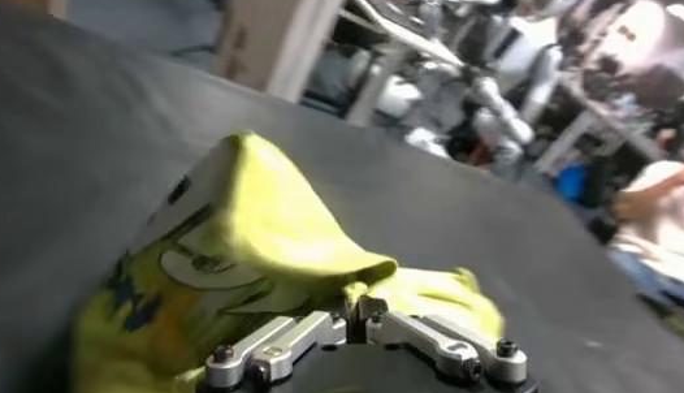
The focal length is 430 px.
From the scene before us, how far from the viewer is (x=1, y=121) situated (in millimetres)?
346

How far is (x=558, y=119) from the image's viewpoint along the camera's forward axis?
4.202 meters

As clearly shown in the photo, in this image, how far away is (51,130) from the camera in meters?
0.365

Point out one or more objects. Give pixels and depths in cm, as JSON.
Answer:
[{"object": "clothes", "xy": [245, 255], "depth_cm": 23.4}]

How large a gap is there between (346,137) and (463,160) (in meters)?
1.856

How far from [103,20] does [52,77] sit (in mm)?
2165

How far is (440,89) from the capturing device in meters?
4.446

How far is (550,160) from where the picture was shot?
3.910m

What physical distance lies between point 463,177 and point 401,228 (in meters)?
0.273

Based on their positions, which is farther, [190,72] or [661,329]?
[661,329]

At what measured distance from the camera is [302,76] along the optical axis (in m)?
1.294

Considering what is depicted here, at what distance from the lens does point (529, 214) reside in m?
0.788

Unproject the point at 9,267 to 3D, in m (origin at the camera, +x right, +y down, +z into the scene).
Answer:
(-0.211, 0.045, 0.264)

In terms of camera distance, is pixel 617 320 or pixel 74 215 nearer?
pixel 74 215

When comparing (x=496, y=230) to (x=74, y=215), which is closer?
(x=74, y=215)

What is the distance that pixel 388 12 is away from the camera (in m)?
1.554

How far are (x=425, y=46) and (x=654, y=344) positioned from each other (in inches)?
44.59

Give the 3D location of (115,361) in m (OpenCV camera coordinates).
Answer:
(-0.133, 0.097, 0.245)
